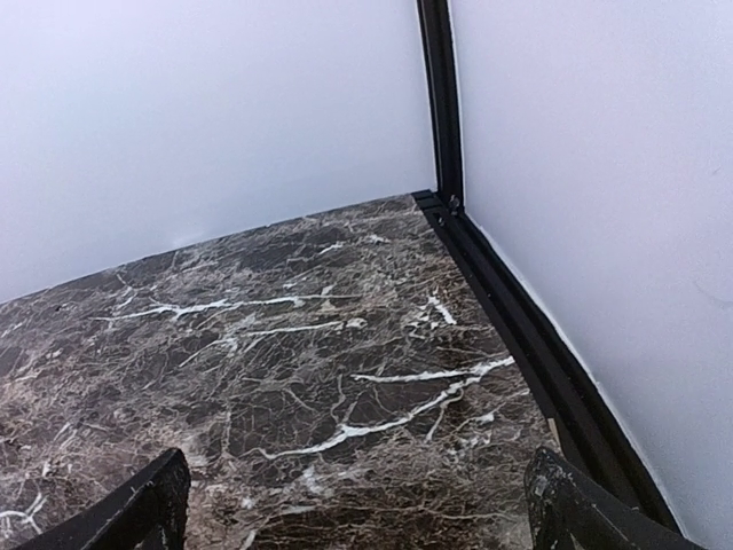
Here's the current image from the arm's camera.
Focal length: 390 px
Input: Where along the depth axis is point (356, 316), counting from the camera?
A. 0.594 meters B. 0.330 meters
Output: B. 0.330 meters
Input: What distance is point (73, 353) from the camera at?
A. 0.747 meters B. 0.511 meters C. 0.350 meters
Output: C. 0.350 meters
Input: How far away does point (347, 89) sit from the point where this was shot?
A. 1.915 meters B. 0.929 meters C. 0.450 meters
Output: C. 0.450 meters
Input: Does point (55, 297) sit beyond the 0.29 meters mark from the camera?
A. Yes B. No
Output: A. Yes
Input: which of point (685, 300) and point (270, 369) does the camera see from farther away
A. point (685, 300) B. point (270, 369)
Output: B. point (270, 369)
